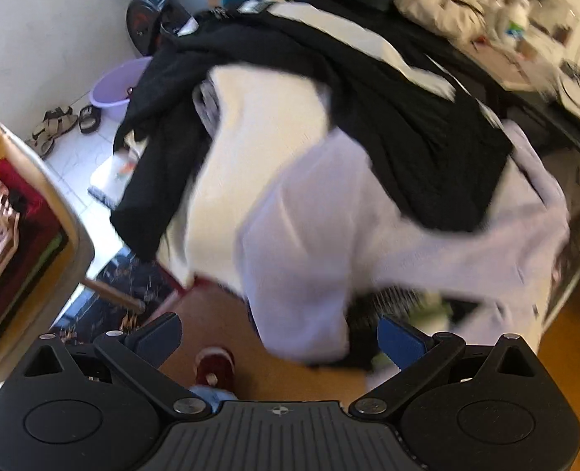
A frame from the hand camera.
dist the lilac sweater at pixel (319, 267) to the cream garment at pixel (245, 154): 0.14 metres
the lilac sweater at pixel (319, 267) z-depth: 0.30 metres
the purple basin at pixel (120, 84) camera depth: 1.40 metres
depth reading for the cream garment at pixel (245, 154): 0.31 metres
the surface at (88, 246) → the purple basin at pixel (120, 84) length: 1.33 metres
